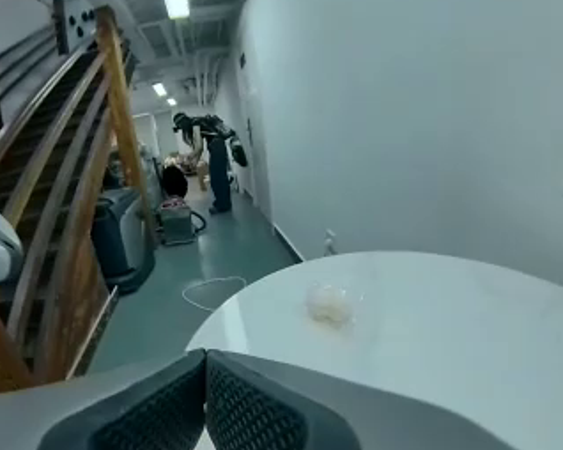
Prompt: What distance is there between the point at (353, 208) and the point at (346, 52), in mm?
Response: About 637 millimeters apart.

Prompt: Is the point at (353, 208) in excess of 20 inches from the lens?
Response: yep

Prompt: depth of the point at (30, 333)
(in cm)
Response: Close to 76.5 centimeters.

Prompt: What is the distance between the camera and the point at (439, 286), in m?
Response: The camera is 0.417 meters from the point at (439, 286).

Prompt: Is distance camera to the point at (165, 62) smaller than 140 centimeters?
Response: nope

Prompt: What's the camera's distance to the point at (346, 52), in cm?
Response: 96.2 centimeters from the camera.

